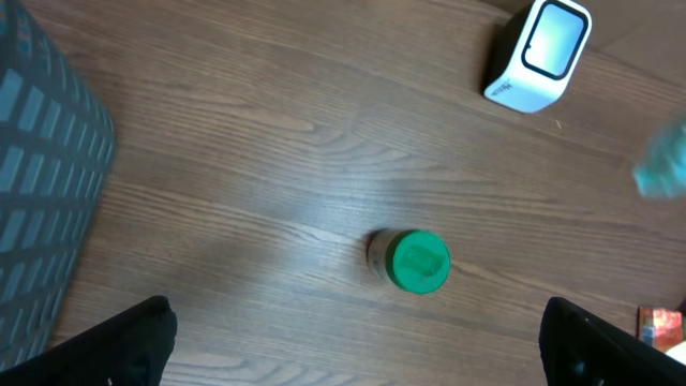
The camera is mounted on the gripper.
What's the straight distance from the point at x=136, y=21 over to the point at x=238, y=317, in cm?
35.3 cm

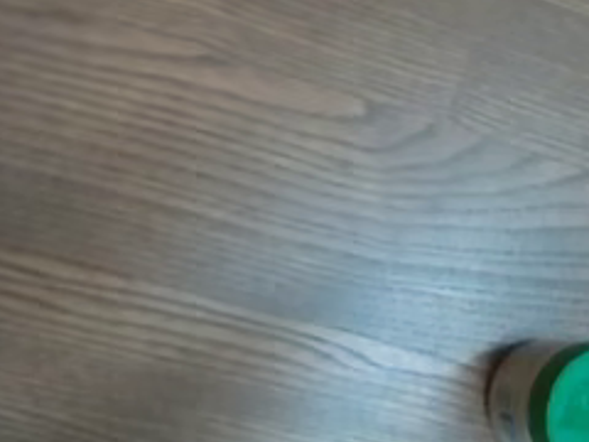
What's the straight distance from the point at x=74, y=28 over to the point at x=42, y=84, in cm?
3.3 cm

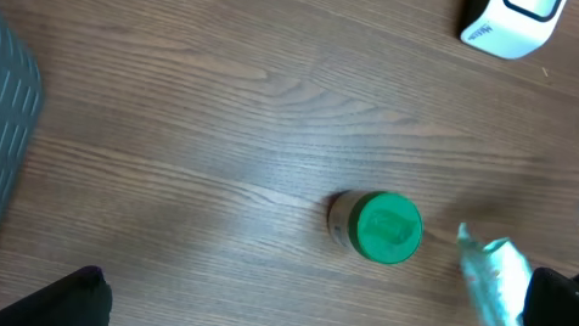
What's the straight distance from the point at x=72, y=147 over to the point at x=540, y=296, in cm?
40.2 cm

